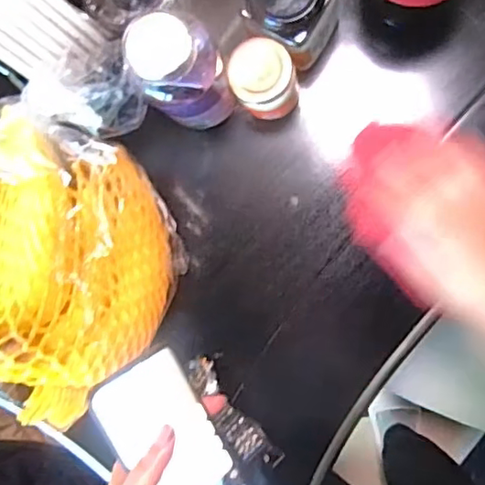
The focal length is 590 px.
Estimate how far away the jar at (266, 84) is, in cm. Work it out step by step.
Edges: (262, 36), (262, 121)
Actual size ≈ 6.8 cm
Apparent size = 121 - 36 = 85 px
Distance from the camera = focal length * actual size / apparent size = 590 * 6.8 / 85 = 47.2 cm
